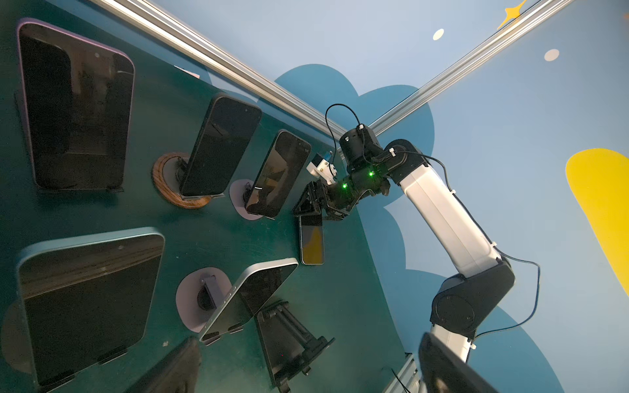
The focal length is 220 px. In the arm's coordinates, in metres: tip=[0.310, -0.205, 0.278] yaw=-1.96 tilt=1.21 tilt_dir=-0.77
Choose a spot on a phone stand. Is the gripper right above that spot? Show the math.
Phone stand: pixel (204, 287)
Spot straight below the gripper: (140, 366)
Error right in the image ~ 0.047 m
Error up in the image ~ 0.093 m
Image right, in the arm's axes = (cos(yaw), sin(yaw)) = (cos(-1.96), sin(-1.96)) = (-0.379, -0.925)
Image up, in the arm's axes = (-sin(yaw), cos(yaw)) = (0.925, -0.379)
Move = error right * image right + error up * image up = 0.047 * (-0.379, -0.925) + 0.093 * (0.925, -0.379) = (0.068, -0.079) m
Goal = tip + move = (0.310, -0.205) + (0.068, -0.079) = (0.378, -0.284) m
Distance to move = sqrt(0.068**2 + (-0.079)**2) = 0.104 m
Lined up (within 0.02 m)? 0.104 >= 0.02, so no
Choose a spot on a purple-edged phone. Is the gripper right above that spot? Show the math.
Purple-edged phone: pixel (77, 74)
Spot straight below the gripper: (140, 366)
Error right in the image ~ -0.147 m
Error up in the image ~ 0.193 m
Image right, in the arm's axes = (cos(yaw), sin(yaw)) = (cos(-1.96), sin(-1.96)) = (-0.379, -0.925)
Image up, in the arm's axes = (-sin(yaw), cos(yaw)) = (0.925, -0.379)
Move = error right * image right + error up * image up = -0.147 * (-0.379, -0.925) + 0.193 * (0.925, -0.379) = (0.234, 0.063) m
Goal = tip + move = (0.310, -0.205) + (0.234, 0.063) = (0.544, -0.142) m
Distance to move = sqrt(0.234**2 + 0.063**2) = 0.242 m
Lined up (within 0.02 m)? 0.242 >= 0.02, so no
